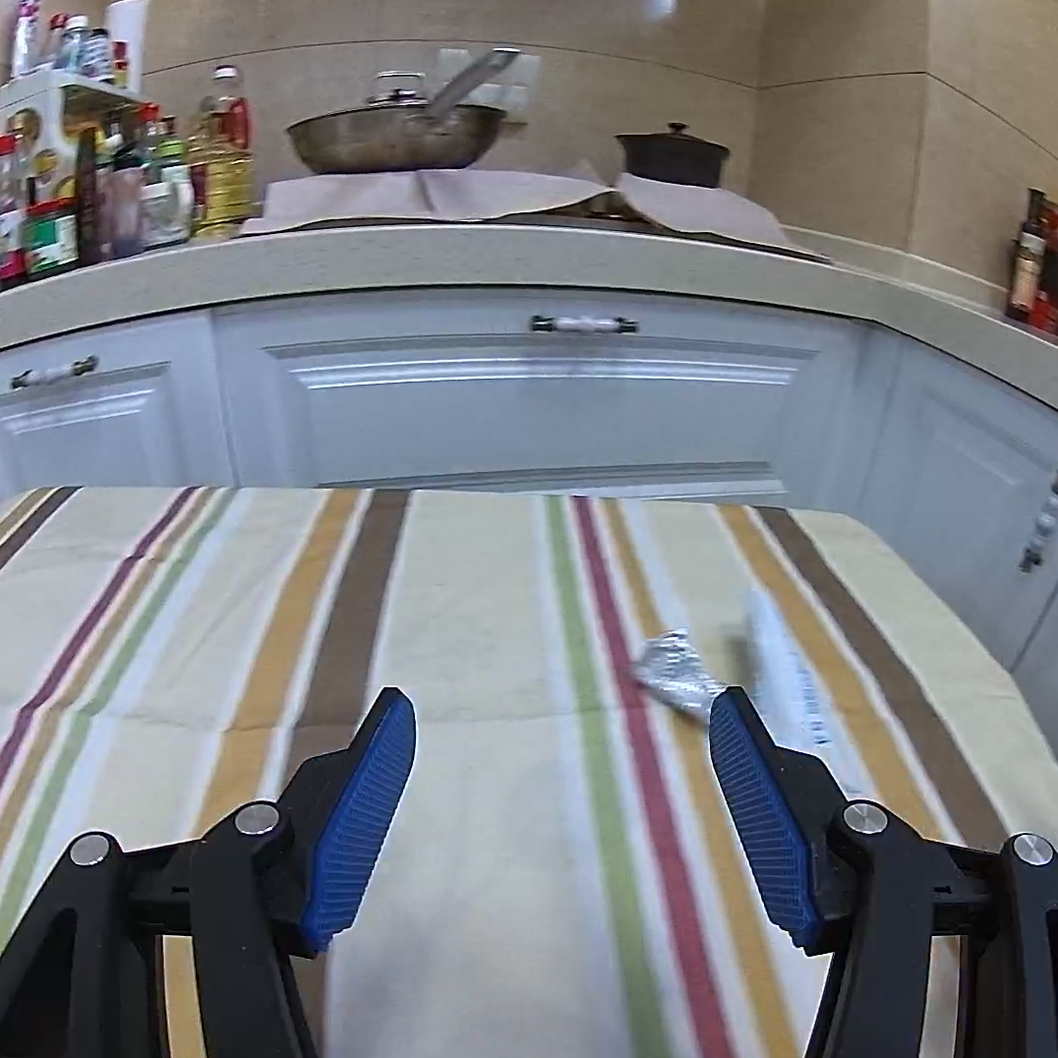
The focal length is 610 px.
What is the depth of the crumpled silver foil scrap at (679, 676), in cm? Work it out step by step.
Real size ≈ 2.8 cm
Edge pixels: (658, 700), (700, 654)
Size in pixels = sqrt((700 - 658)^2 + (700 - 654)^2) = 62 px
Depth = focal length * real size / size in pixels = 610 * 2.8 / 62 = 27.5 cm
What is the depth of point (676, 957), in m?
0.169
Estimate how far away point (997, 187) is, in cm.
69.6
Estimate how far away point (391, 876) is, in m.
0.188
